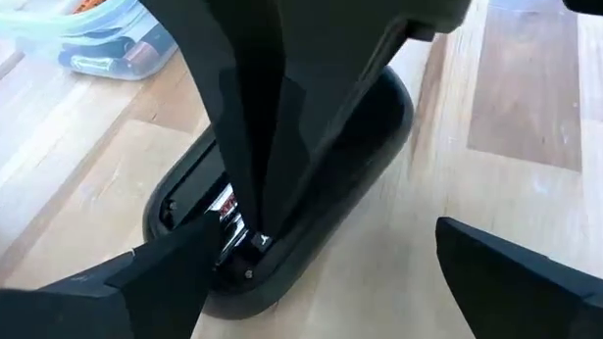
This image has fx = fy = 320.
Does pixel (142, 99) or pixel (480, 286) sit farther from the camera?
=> pixel (142, 99)
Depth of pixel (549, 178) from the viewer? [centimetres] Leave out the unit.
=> 13.8
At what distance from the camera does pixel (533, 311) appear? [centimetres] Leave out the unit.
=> 6.2
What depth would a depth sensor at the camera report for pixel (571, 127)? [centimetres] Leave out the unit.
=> 14.9
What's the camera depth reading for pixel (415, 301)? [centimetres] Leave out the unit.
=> 11.9
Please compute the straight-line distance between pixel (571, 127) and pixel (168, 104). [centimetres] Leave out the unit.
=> 20.3
